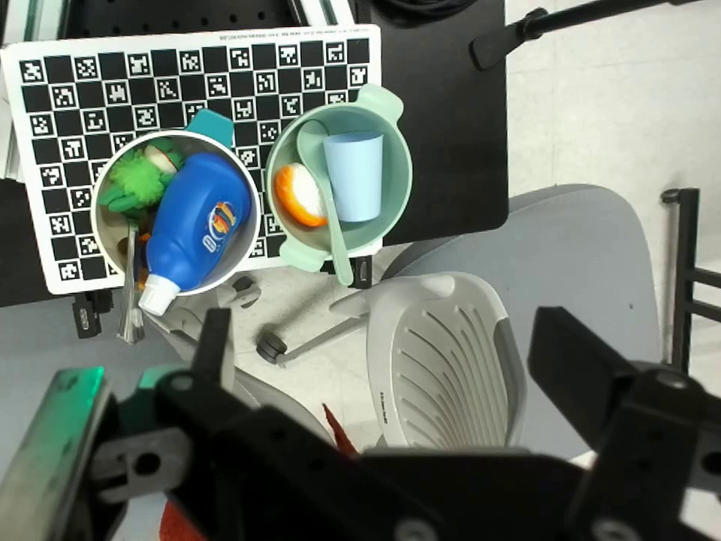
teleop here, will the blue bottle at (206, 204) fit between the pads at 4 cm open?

no

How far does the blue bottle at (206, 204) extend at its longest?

14.2 cm

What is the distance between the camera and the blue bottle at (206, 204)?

46.3 cm

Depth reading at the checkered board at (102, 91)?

49.8 cm

